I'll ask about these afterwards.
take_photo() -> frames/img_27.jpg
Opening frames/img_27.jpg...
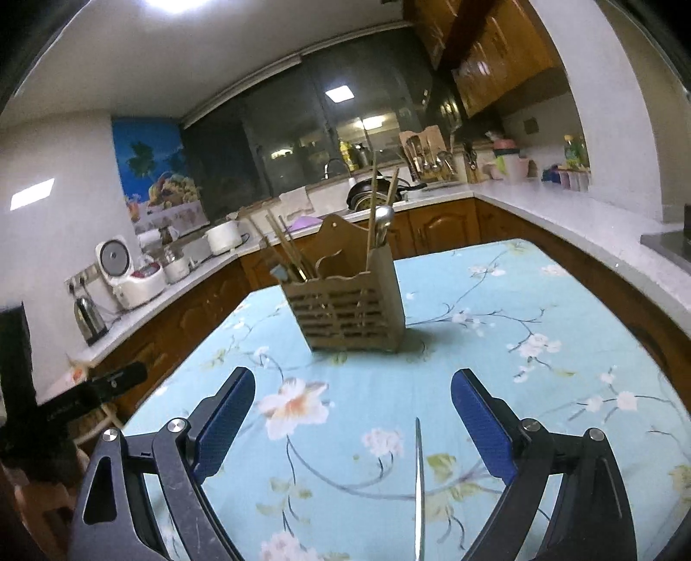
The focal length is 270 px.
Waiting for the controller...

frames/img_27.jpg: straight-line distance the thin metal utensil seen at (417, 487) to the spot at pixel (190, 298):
1.32 m.
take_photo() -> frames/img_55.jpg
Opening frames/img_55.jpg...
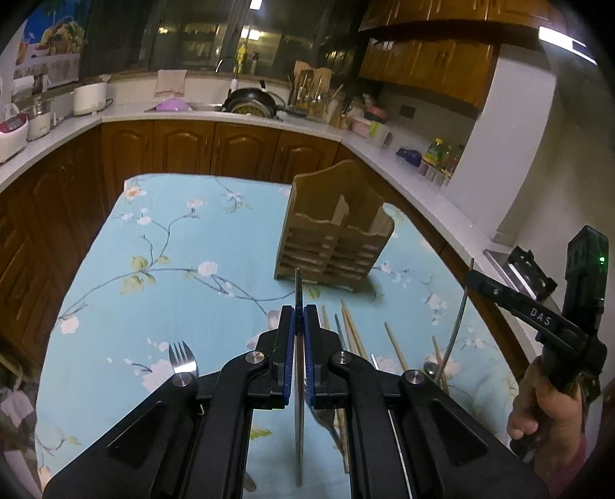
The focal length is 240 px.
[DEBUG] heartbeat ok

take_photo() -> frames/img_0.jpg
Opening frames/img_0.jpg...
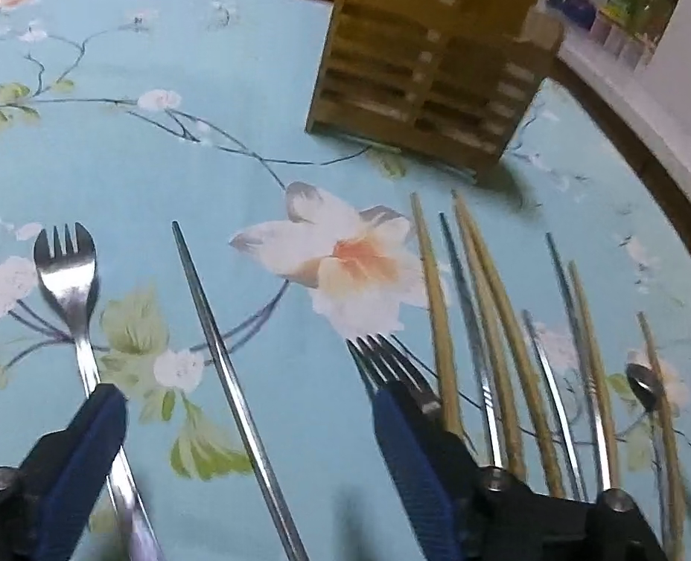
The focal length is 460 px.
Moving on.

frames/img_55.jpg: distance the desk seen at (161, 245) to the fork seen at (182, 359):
0.20 m.
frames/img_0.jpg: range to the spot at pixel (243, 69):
0.33 m.
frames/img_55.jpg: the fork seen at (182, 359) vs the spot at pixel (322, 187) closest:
The fork seen at (182, 359).
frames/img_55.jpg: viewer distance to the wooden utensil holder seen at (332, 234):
0.31 m.
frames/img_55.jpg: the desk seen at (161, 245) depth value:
0.35 m.
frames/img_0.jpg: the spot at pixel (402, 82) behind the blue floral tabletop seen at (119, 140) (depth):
0.04 m.
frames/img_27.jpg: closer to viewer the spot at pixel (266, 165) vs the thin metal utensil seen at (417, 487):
The thin metal utensil seen at (417, 487).
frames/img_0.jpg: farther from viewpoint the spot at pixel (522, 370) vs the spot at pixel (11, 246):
The spot at pixel (522, 370).
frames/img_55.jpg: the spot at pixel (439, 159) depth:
1.11 m.
